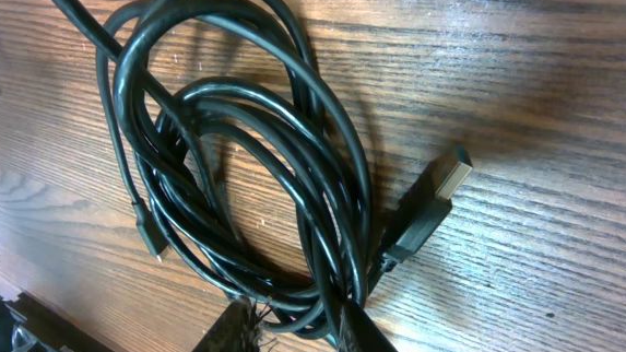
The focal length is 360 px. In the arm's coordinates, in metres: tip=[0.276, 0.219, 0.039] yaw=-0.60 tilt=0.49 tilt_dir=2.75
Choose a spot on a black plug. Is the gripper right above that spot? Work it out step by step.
Black plug: at (424, 209)
Going straight down, the gripper lands at: (337, 264)
Error right in the image ≈ 0.021 m
Error up in the image ≈ 0.021 m
Image right, in the arm's axes = (cos(yaw), sin(yaw)) = (cos(-0.60), sin(-0.60)) = (0.825, -0.565)
Image up, in the arm's axes = (-sin(yaw), cos(yaw)) = (0.565, 0.825)
Move = error right × image right + error up × image up = 0.021 × (0.825, -0.565) + 0.021 × (0.565, 0.825) = (0.029, 0.005) m
Target = tip + move = (0.276, 0.219) + (0.029, 0.005) = (0.305, 0.224) m
Distance to move = √(0.029² + 0.005²) = 0.029 m
Lined up (within 0.02 m)? 0.029 ≥ 0.02, so no
